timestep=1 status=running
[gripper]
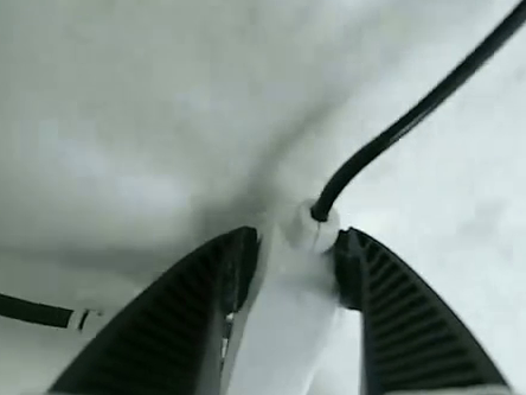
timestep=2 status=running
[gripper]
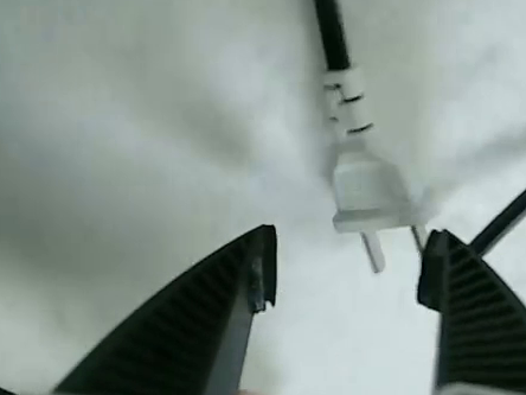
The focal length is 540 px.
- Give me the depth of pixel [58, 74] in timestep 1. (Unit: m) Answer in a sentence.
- Seen from the camera, pixel [58, 74] in timestep 1 lies at a depth of 0.127 metres.
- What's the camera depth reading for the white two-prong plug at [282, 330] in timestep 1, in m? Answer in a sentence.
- Judging by eye, the white two-prong plug at [282, 330] in timestep 1 is 0.128 metres from the camera.
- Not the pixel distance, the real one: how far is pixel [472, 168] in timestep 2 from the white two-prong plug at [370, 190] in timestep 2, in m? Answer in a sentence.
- The distance of pixel [472, 168] in timestep 2 from the white two-prong plug at [370, 190] in timestep 2 is about 0.025 metres.
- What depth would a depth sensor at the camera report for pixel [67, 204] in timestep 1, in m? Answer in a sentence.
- The camera sees pixel [67, 204] in timestep 1 at a depth of 0.145 metres.
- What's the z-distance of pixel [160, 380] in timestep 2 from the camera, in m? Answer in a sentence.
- The camera is separated from pixel [160, 380] in timestep 2 by 0.088 metres.
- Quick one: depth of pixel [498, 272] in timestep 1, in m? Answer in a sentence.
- The distance between the lens and pixel [498, 272] in timestep 1 is 0.144 metres.
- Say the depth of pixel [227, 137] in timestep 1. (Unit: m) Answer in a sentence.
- Pixel [227, 137] in timestep 1 sits 0.131 metres from the camera.
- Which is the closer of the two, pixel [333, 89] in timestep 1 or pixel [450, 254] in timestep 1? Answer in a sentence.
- Comparing pixel [333, 89] in timestep 1 and pixel [450, 254] in timestep 1, the smaller distance from the camera belongs to pixel [333, 89] in timestep 1.
